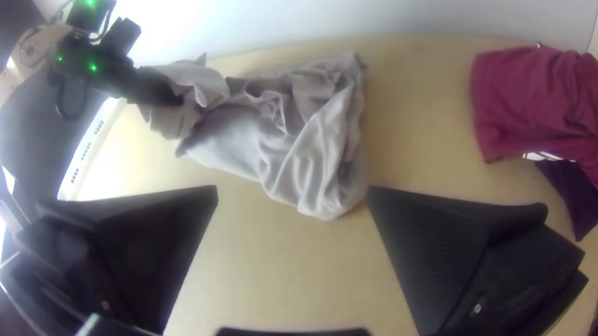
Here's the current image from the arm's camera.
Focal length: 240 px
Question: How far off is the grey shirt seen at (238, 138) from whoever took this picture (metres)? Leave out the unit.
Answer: 0.337

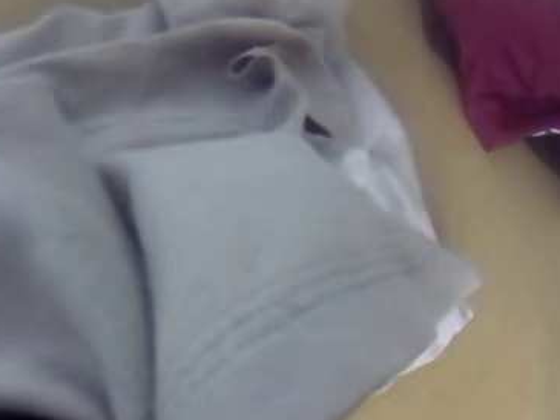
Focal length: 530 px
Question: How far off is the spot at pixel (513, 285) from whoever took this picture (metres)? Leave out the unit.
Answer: 0.428

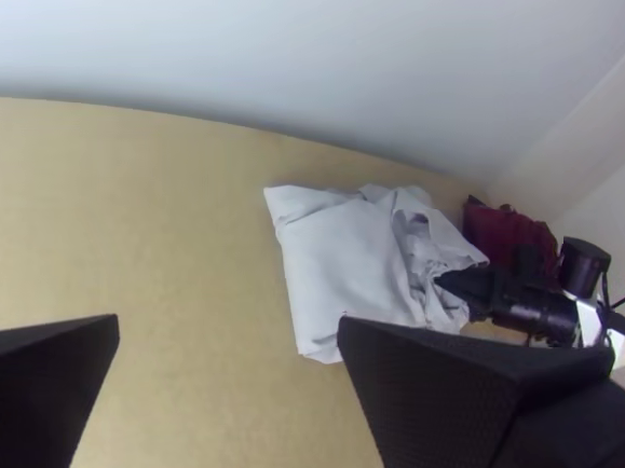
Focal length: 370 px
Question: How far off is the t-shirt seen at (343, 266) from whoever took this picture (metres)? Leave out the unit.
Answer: 0.390

